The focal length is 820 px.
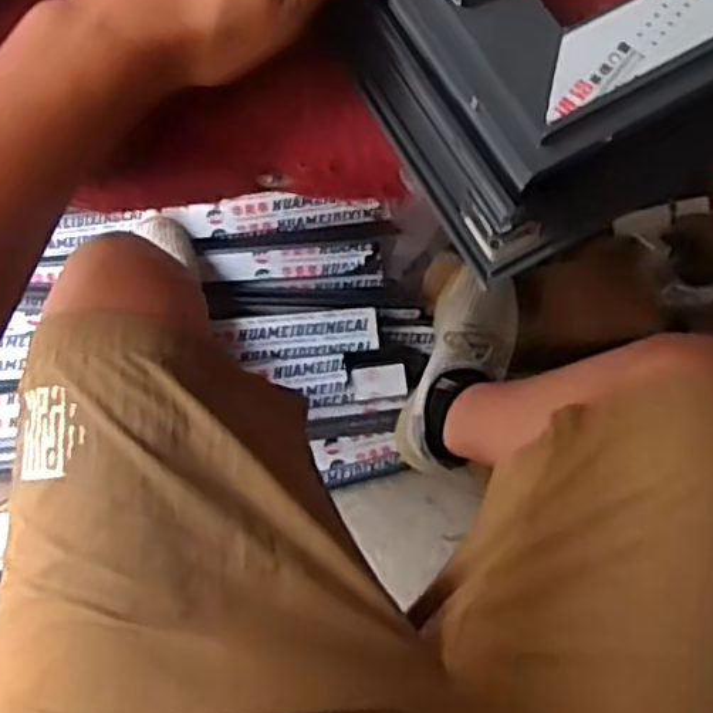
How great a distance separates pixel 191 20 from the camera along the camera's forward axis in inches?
13.11

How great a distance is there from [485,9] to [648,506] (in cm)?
37.6

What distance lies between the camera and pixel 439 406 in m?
1.02

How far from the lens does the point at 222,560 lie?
0.56 m

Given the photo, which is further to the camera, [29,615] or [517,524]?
[517,524]

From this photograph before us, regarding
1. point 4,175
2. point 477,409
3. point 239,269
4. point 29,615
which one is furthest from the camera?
point 239,269

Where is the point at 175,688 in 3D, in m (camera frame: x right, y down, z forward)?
(-0.112, 0.193, 0.543)

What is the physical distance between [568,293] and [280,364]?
435 millimetres

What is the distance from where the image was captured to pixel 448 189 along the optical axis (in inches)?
15.11

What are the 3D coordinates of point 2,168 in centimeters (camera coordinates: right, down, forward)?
(-14.5, -7.6, 31.5)

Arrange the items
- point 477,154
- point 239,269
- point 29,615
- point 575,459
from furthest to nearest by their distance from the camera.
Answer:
point 239,269 → point 575,459 → point 29,615 → point 477,154

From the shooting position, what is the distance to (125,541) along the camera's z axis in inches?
20.64

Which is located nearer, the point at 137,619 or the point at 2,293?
the point at 2,293

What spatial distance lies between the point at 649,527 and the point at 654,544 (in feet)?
0.03

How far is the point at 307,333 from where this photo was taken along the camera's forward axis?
1.12 meters

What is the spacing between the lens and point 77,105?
322mm

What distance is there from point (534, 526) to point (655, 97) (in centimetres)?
37.5

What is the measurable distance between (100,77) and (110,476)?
10.97 inches

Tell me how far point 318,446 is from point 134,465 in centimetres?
64.1

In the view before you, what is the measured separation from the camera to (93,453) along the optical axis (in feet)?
1.73

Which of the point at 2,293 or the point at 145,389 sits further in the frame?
the point at 145,389

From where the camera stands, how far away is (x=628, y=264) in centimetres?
120.6

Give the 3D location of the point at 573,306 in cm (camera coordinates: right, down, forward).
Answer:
(31.0, -8.1, 123.1)
